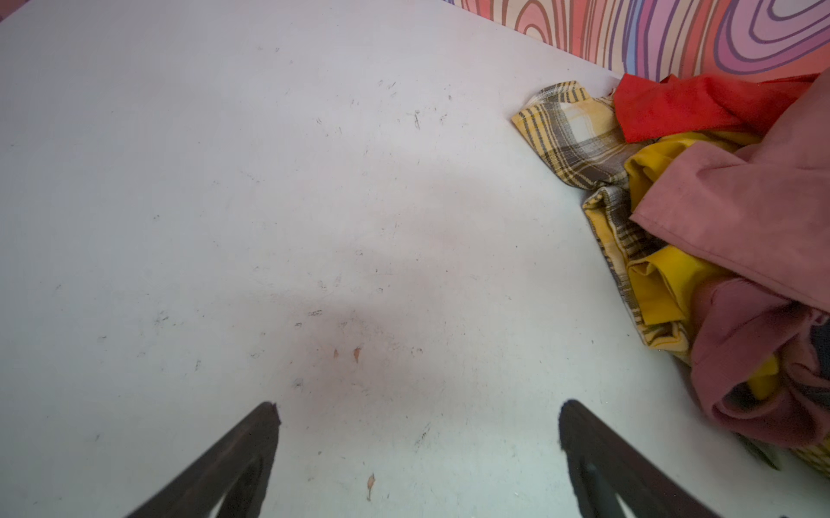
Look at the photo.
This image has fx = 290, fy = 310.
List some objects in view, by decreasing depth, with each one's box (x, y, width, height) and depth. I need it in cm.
yellow plaid cloth: [512, 82, 177, 279], 29.9 cm
red cloth: [613, 74, 205, 69], 28.1 cm
yellow cloth: [624, 132, 136, 80], 25.6 cm
yellow cloth: [628, 245, 103, 83], 22.9 cm

